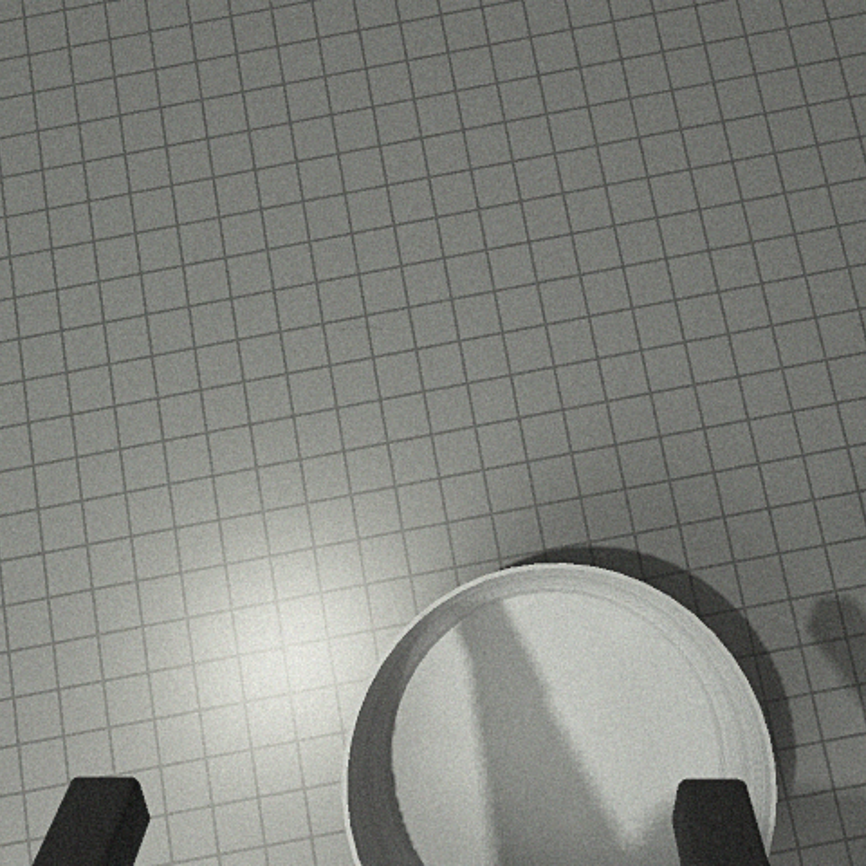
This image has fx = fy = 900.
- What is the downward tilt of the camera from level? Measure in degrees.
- 80 degrees.
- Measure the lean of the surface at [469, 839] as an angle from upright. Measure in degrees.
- 90 degrees.
